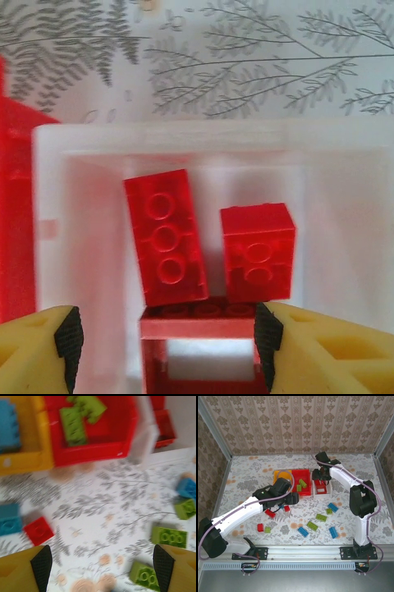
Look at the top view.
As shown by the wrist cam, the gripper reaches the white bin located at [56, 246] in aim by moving up.
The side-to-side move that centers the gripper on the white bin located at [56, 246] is 3.7 centimetres left.
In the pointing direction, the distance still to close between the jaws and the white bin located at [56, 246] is 2.2 centimetres.
